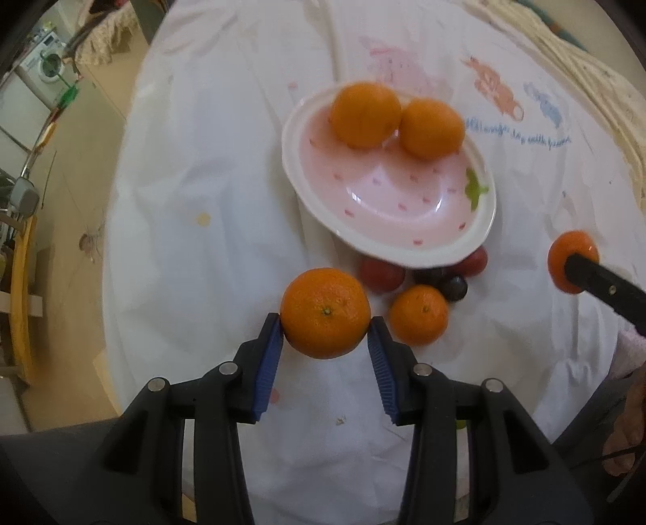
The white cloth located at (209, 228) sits 15 cm from the camera.
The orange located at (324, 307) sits 10 cm from the camera.
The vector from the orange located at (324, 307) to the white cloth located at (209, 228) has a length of 10 cm.
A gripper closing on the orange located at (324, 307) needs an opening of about 4 cm.
